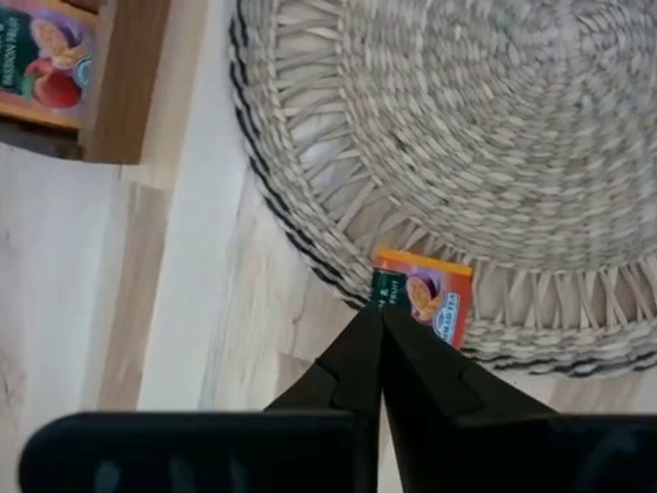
From where the camera stands, is the red-orange tea sachet located at (423,296) or point (192,197) closer?
1: the red-orange tea sachet located at (423,296) 2: point (192,197)
=> 1
From where the camera stands, is point (108,84) or point (233,384) closer?
1: point (233,384) 2: point (108,84)
=> 2
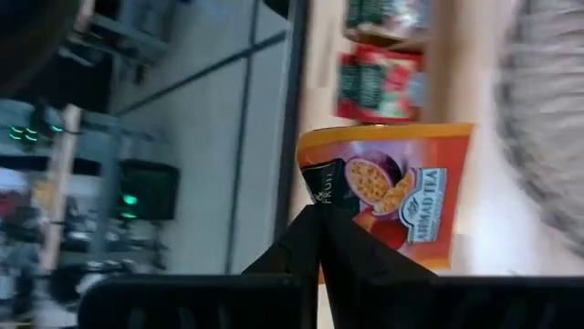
From where the camera stands, is the orange tea sachet located at (388,197) or point (54,285) closer?
1: the orange tea sachet located at (388,197) 2: point (54,285)
=> 1
From where the camera stands, is point (364,32) or the dark label located at (330,194) closer?
1: the dark label located at (330,194) 2: point (364,32)
=> 1
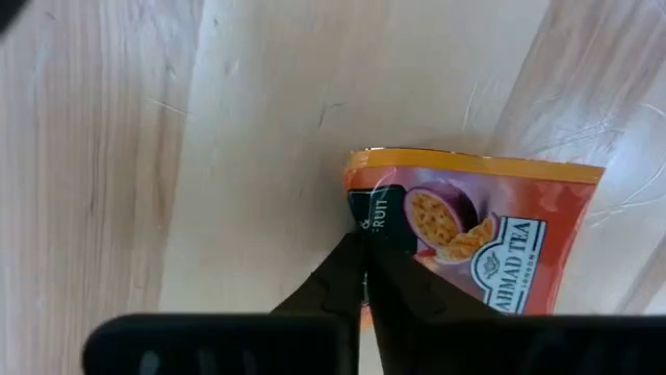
From where the camera stands, is point (53,100) or the orange tea sachet located at (474,225) closer?
1: point (53,100) 2: the orange tea sachet located at (474,225)
=> 1
From where the camera stands, is point (438,228) or point (427,301) closer?
1: point (438,228) 2: point (427,301)
=> 2
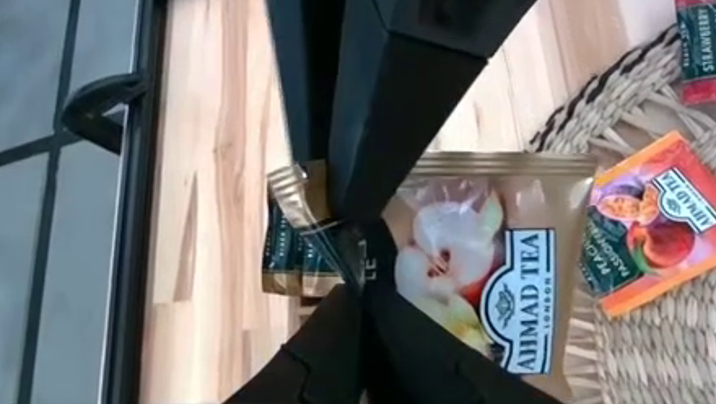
From where the camera stands, is the silvery-white tea sachet located at (492,267) or point (108,64) closer?
1: the silvery-white tea sachet located at (492,267) 2: point (108,64)
=> 1
From where the camera stands, is point (633,269) or point (318,134) closer?
1: point (318,134) 2: point (633,269)
=> 1
